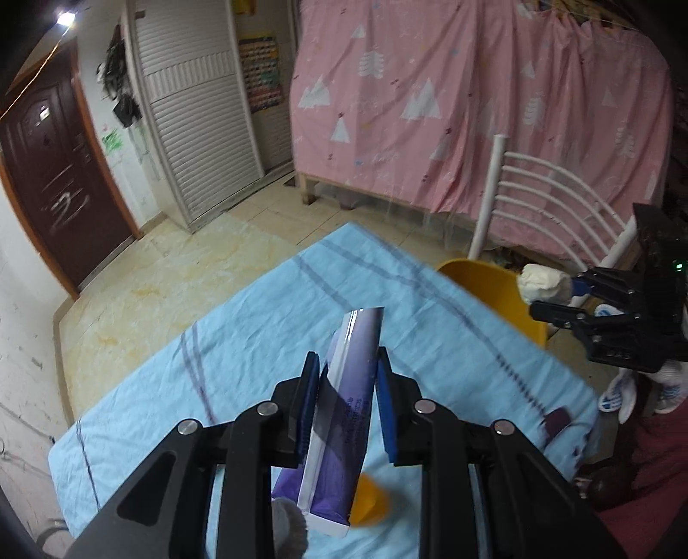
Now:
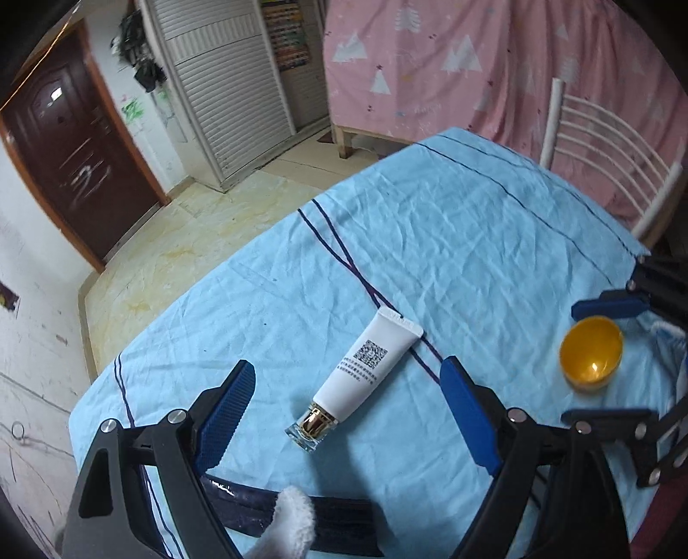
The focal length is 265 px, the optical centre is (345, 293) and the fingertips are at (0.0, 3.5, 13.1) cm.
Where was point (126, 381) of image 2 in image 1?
[84, 440]
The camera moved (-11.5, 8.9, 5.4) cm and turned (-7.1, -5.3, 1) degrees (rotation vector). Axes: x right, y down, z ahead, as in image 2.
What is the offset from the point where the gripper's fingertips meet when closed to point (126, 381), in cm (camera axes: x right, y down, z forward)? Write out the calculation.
Same point in image 1: (84, 440)
Lens distortion: too large to triangulate
Estimated depth ≈ 14.5 cm
Right of the camera ≈ -17.2 cm
Down from the camera ≈ 6.9 cm
From the fingertips = (right, down, depth) - fingertips = (-17.2, 6.9, 14.5) - (0.0, 3.5, 13.1) = (-17.2, 3.4, 1.4) cm
Between the fingers? no
